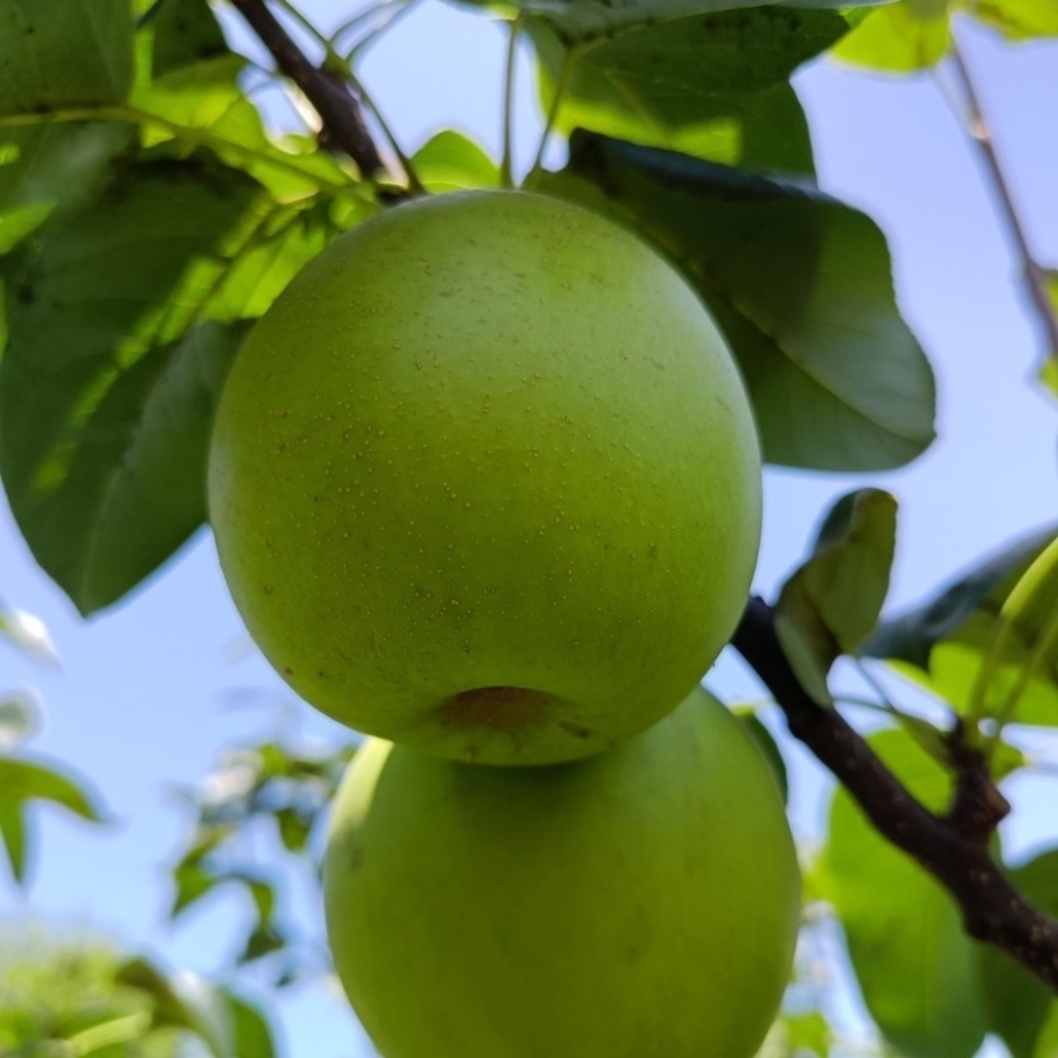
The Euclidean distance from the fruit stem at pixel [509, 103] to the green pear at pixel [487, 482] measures 7.8 centimetres.
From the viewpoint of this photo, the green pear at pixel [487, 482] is 21.4 centimetres away.
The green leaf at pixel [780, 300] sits 28.6 centimetres from the camera.
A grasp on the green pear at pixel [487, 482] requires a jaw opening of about 6.9 centimetres.
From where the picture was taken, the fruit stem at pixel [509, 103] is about 26.7 centimetres away.
